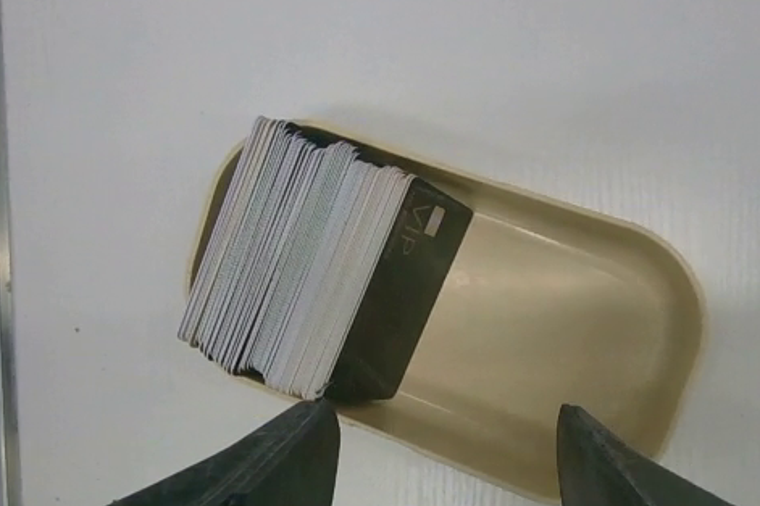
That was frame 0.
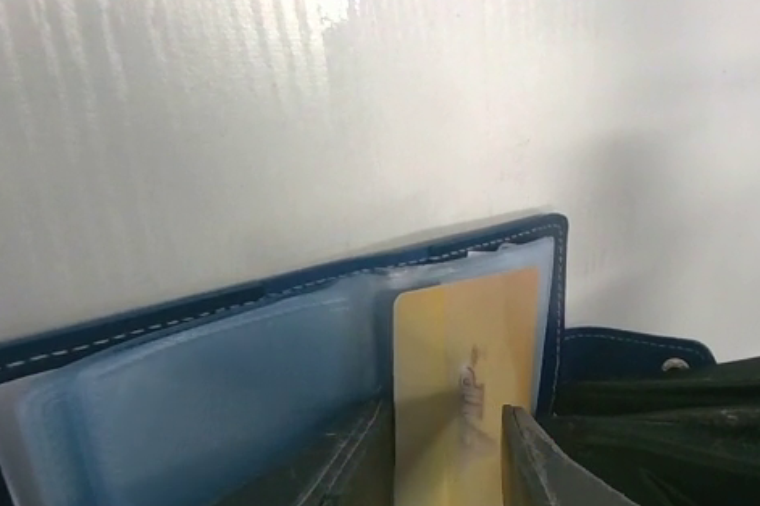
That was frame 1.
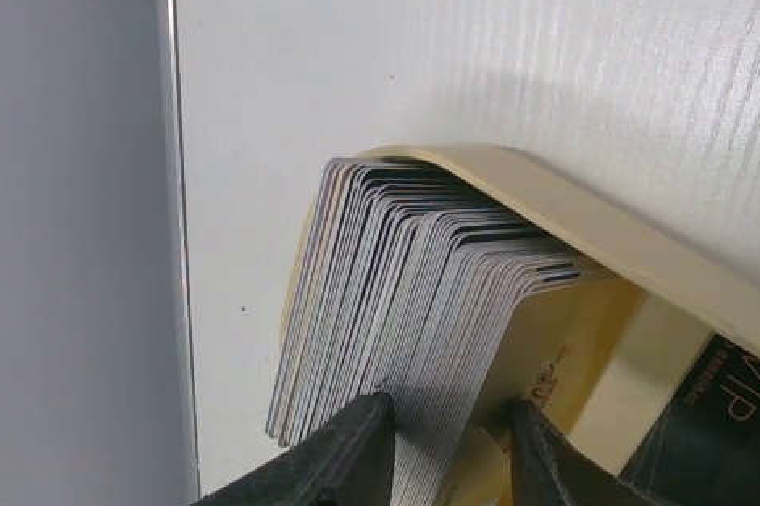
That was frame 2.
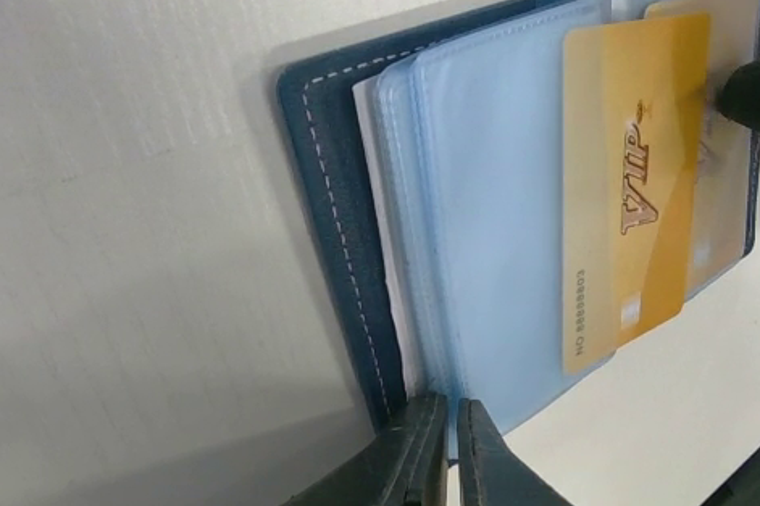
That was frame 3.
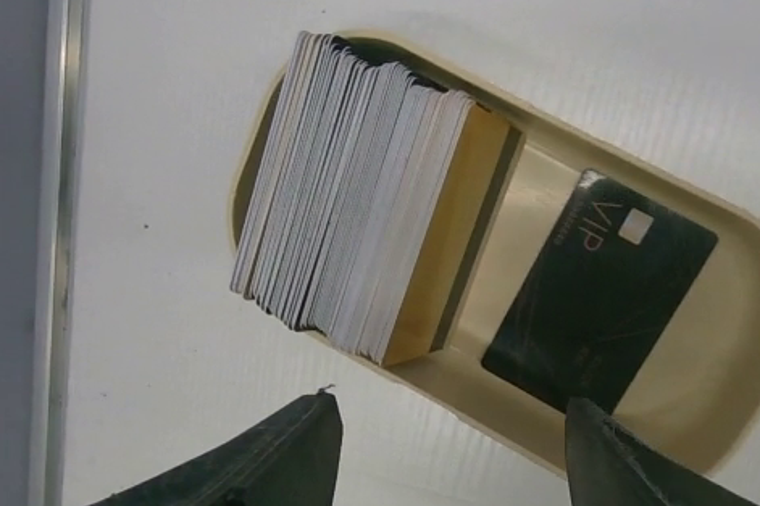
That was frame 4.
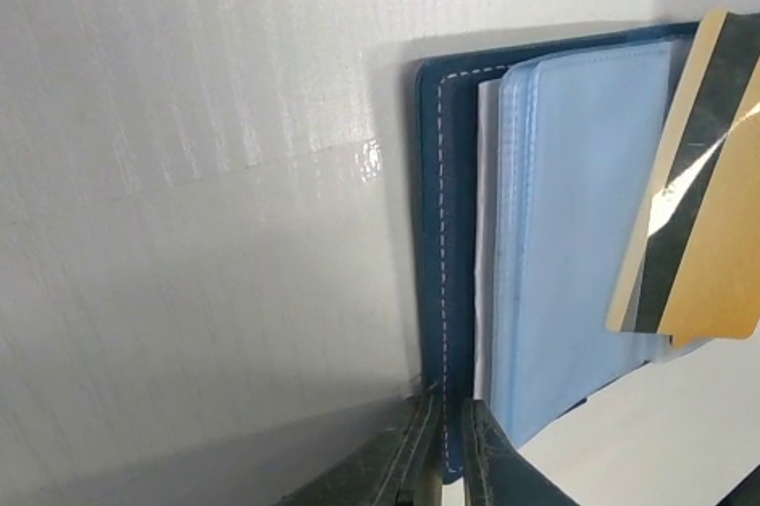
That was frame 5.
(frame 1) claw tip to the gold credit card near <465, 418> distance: 0.015 m
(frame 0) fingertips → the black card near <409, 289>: 0.087 m
